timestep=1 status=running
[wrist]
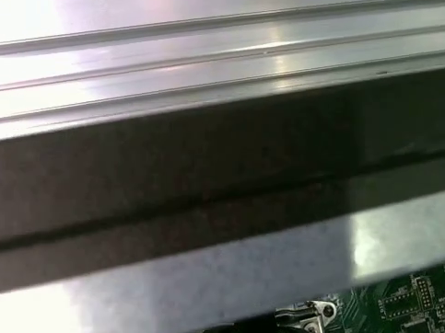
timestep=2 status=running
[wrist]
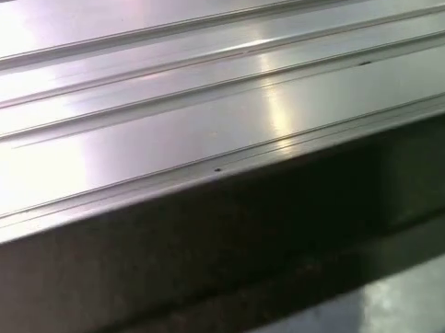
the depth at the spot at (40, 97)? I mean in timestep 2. The estimated depth of the spot at (40, 97) from the camera is 19 cm.
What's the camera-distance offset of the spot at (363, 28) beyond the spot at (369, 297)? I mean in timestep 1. Relative to the camera, the spot at (363, 28) is deeper than the spot at (369, 297) by 4 cm.
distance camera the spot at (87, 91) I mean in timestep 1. Seen from the camera, the spot at (87, 91) lies at a depth of 20 cm.
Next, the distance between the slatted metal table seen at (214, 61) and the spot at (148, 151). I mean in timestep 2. The distance of the slatted metal table seen at (214, 61) from the spot at (148, 151) is about 6 cm.
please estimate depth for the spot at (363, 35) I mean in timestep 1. Seen from the camera, the spot at (363, 35) lies at a depth of 22 cm.
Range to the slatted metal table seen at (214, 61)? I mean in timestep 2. Measured from the camera, the slatted metal table seen at (214, 61) is 21 cm away.
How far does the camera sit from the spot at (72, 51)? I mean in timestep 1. The camera sees the spot at (72, 51) at a depth of 20 cm.
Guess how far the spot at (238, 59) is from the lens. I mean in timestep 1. The picture puts the spot at (238, 59) at a depth of 21 cm.
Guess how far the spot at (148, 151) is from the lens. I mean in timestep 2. The picture puts the spot at (148, 151) at a depth of 19 cm.
